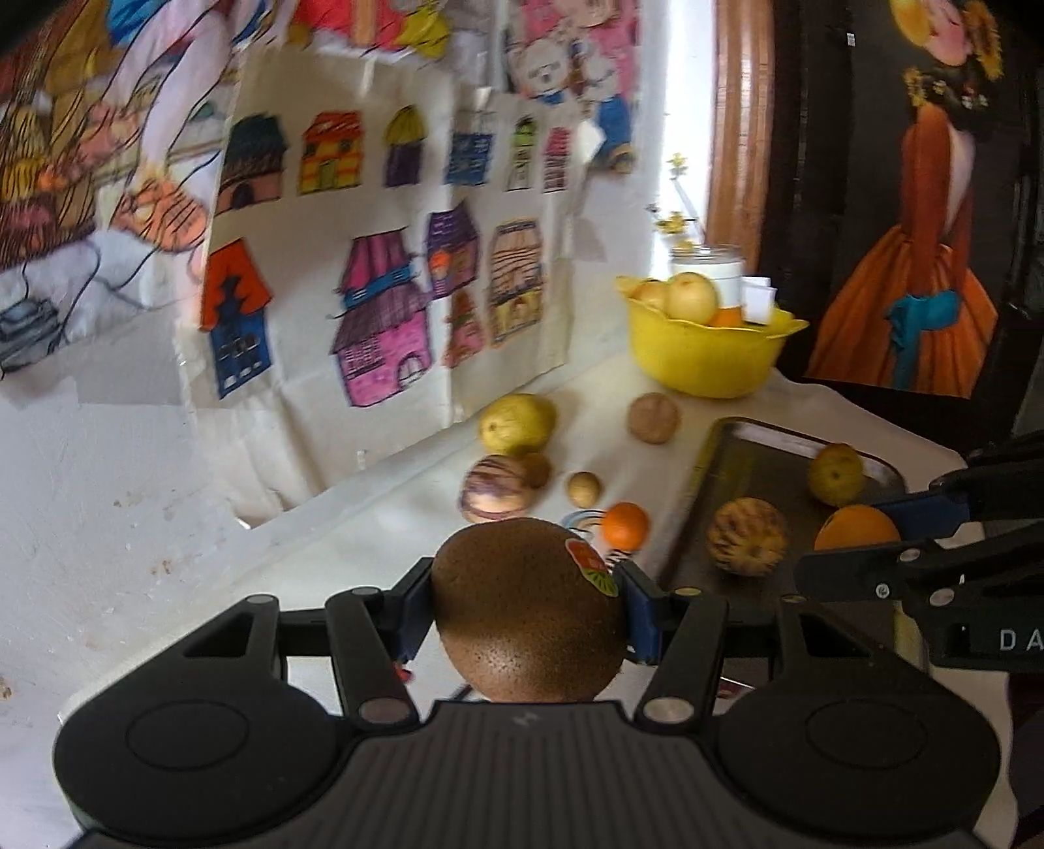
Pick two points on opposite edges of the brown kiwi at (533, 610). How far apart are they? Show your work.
Actual span ≈ 5.1 cm
Opposite edges: (435, 617), (622, 605)
Apparent span = √((622 − 435)² + (617 − 605)²) = 187 px
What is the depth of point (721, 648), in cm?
7.9
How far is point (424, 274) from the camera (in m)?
0.31
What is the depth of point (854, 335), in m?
0.77
